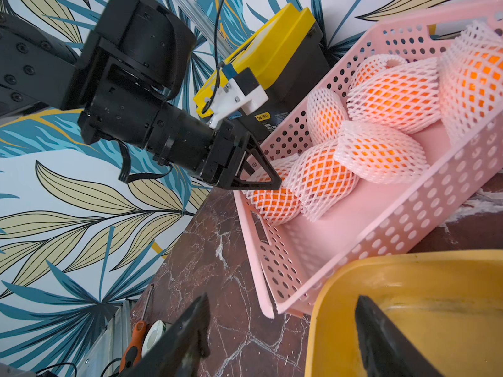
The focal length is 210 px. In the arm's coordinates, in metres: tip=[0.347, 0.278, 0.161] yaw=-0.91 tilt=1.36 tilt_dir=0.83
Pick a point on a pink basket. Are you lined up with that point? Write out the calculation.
Pink basket: pixel (378, 223)
Spot straight below the gripper: (389, 368)
Error right in the image: about 0.043 m (measured parallel to the ground, though from here the point appears left of the landing spot)
Error up in the image: about 0.065 m
Image right, in the arm's axes = (cos(yaw), sin(yaw)) = (cos(-0.91), sin(-0.91)) = (0.614, -0.790)
Image up, in the arm's axes = (-sin(yaw), cos(yaw)) = (0.790, 0.614)
Move = error right * image right + error up * image up = 0.043 * (0.614, -0.790) + 0.065 * (0.790, 0.614) = (0.078, 0.006) m
Target = tip + move = (0.347, 0.278) + (0.078, 0.006) = (0.425, 0.284) m
Length of the move = sqrt(0.078^2 + 0.006^2) = 0.078 m
Lined up (within 0.02 m)? 0.078 >= 0.02, so no
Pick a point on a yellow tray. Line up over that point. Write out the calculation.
Yellow tray: pixel (489, 310)
Spot straight below the gripper: (389, 368)
Error right in the image: about 0.082 m
Error up in the image: about 0.022 m
Image right, in the arm's axes = (cos(yaw), sin(yaw)) = (cos(-0.91), sin(-0.91)) = (0.614, -0.790)
Image up, in the arm's axes = (-sin(yaw), cos(yaw)) = (0.790, 0.614)
Move = error right * image right + error up * image up = 0.082 * (0.614, -0.790) + 0.022 * (0.790, 0.614) = (0.068, -0.051) m
Target = tip + move = (0.347, 0.278) + (0.068, -0.051) = (0.415, 0.227) m
Length of the move = sqrt(0.068^2 + (-0.051)^2) = 0.085 m
Lined up before moving (within 0.02 m)? 0.085 >= 0.02, so no
